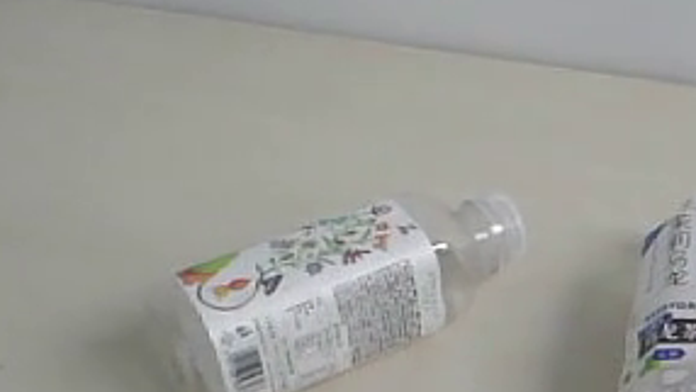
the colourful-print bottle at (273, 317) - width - 7 centimetres.
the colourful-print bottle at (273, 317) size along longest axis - 18 centimetres.
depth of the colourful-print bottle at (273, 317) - 53 centimetres.
